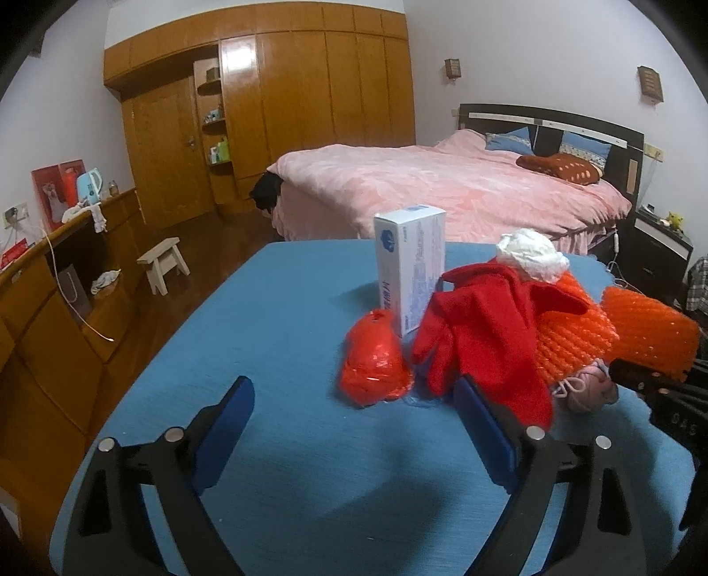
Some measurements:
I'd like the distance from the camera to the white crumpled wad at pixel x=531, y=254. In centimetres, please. Roughly 16.6 cm.
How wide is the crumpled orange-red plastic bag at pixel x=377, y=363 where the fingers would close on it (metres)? Roughly 0.043 m.
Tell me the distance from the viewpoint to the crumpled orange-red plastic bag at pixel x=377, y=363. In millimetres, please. Roughly 169 mm.
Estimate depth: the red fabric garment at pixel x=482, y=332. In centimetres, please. Roughly 15.7 cm.
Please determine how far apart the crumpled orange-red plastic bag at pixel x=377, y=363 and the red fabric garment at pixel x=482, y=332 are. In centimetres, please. Roughly 7.0 cm.
